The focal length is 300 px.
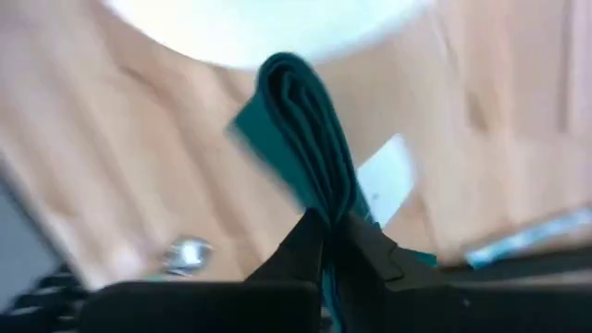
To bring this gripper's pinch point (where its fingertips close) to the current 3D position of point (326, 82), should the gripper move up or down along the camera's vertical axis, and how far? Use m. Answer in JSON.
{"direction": "up", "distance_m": 0.097}

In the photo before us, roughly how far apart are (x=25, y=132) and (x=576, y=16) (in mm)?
538

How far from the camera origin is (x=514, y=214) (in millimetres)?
302

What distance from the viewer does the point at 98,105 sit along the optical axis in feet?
1.015

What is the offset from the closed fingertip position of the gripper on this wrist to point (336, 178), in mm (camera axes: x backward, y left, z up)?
(4, -3, 15)

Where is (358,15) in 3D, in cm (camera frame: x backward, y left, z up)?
(-24.6, -5.0, 12.7)

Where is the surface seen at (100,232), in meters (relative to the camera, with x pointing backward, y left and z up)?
(-0.377, 0.250, -0.081)

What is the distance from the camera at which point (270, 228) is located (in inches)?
13.52

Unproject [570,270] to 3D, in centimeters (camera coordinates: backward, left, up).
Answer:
(-30.4, -27.9, -10.4)

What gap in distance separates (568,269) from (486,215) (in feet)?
0.329

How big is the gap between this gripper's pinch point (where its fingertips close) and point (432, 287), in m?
0.069

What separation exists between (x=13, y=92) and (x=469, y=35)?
1.477ft

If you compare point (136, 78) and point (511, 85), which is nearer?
point (511, 85)

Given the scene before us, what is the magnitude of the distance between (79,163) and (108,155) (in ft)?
0.135

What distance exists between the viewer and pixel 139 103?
0.303 m

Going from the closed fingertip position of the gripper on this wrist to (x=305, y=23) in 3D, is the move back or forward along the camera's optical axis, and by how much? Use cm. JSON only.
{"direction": "forward", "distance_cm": 14.4}

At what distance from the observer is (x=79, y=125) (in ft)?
1.054

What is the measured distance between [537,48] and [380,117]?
0.135 m

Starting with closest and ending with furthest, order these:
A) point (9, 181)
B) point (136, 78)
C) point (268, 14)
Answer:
1. point (268, 14)
2. point (136, 78)
3. point (9, 181)

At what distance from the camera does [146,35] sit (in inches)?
10.87

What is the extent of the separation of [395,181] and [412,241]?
0.256 ft

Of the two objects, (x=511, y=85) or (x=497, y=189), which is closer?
(x=511, y=85)

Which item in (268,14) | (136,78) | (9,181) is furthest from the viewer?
(9,181)

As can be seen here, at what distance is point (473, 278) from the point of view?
32.1cm

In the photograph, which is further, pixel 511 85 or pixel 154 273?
pixel 154 273

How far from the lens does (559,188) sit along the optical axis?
0.286 m

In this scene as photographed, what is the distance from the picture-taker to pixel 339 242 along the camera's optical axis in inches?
3.39
